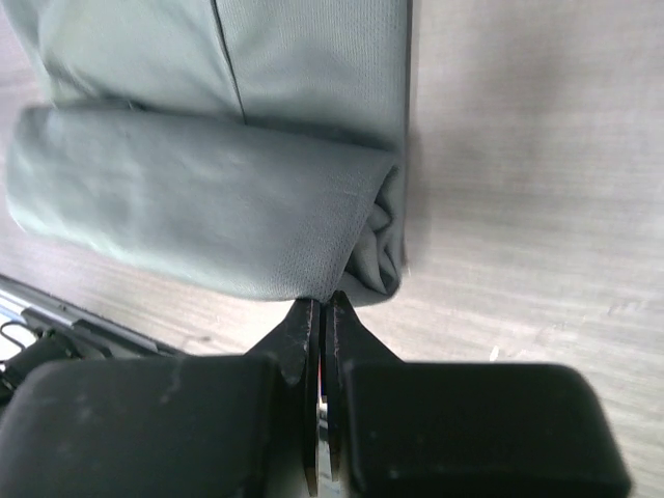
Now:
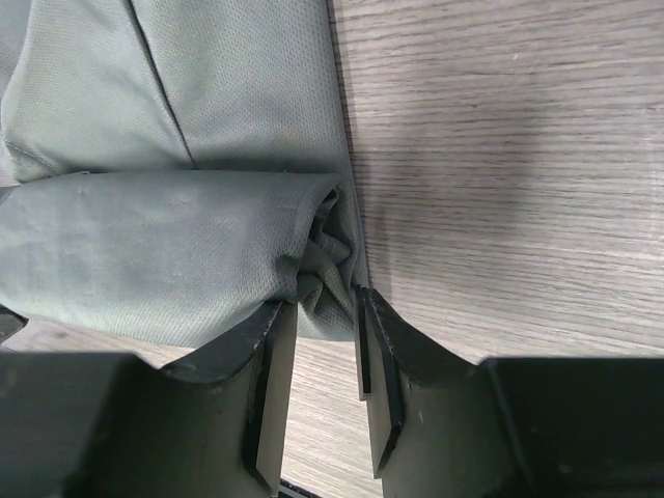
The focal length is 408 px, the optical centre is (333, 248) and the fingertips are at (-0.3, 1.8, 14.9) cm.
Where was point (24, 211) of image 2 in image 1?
[62, 139]
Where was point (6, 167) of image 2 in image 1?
[38, 79]
